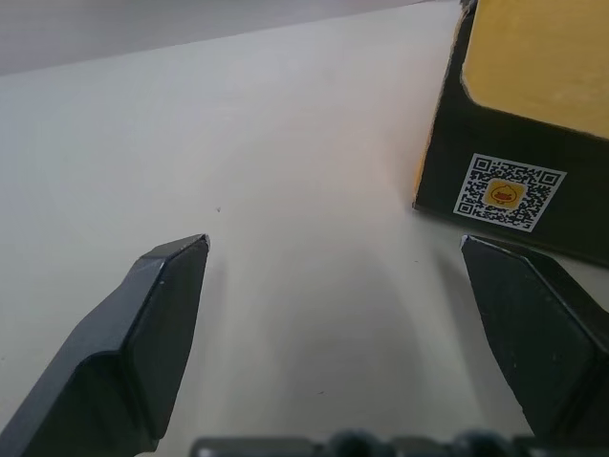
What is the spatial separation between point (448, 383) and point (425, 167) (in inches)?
2.40

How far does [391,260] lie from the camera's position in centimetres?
12.1

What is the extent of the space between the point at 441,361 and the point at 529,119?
65 millimetres

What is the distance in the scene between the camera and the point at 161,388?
68mm

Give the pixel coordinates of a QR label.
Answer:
(511, 189)

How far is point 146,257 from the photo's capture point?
0.254ft

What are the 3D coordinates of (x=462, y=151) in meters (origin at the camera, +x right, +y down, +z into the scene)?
(0.044, -0.022, 0.105)

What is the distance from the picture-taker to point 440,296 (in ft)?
0.37

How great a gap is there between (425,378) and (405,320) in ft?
0.05

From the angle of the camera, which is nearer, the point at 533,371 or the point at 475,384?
the point at 533,371

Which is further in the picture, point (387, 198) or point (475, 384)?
point (387, 198)

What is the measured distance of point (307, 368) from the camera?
0.10 m

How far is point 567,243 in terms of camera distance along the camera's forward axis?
113mm

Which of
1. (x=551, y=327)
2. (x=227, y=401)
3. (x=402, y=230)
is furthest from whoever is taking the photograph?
(x=402, y=230)

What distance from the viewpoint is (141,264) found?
75mm

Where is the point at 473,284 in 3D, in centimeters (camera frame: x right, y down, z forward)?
(4.1, 1.4, 9.2)

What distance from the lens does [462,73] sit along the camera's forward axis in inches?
3.71
